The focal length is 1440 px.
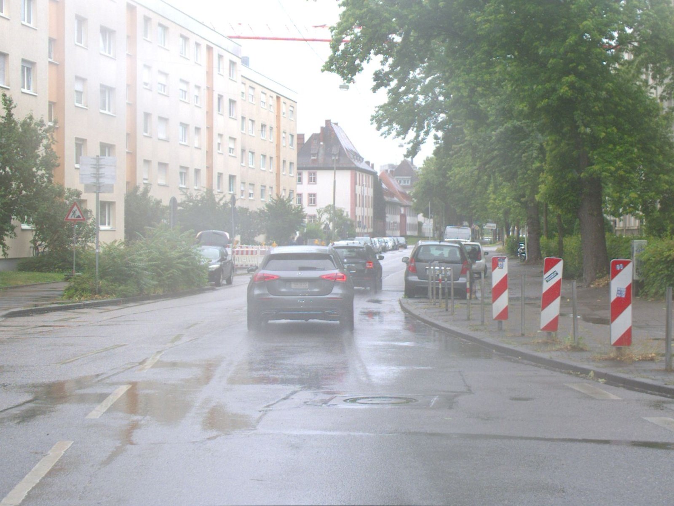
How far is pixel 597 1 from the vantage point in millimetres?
37616

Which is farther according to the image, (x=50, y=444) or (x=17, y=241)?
(x=17, y=241)

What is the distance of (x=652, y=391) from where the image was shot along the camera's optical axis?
16730mm

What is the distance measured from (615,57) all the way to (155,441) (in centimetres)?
3234

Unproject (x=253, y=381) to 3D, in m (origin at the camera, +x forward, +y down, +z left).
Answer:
(23.00, 2.03, 1.33)

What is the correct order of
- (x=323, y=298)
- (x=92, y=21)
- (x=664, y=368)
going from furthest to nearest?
(x=92, y=21) → (x=323, y=298) → (x=664, y=368)

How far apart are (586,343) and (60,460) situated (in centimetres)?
1137

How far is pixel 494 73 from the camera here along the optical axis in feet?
131

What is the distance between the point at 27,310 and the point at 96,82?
3492cm

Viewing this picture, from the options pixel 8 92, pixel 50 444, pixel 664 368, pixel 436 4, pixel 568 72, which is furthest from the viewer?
pixel 8 92

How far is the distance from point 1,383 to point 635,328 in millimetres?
7204

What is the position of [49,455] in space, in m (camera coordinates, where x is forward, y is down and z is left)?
(9.79, 1.36, 1.96)

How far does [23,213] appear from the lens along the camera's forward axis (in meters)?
47.7

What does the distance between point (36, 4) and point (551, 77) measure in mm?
27057

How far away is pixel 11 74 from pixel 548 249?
40.3 meters

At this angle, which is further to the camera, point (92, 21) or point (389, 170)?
point (92, 21)

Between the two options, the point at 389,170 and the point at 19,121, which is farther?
the point at 19,121

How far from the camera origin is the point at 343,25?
44.8 meters

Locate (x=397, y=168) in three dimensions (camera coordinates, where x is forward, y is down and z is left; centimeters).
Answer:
(2301, -133, -97)

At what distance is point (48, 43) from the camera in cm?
6001

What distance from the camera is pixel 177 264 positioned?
44575 mm

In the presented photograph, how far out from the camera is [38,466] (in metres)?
9.31

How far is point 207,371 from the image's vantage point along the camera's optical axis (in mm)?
22846
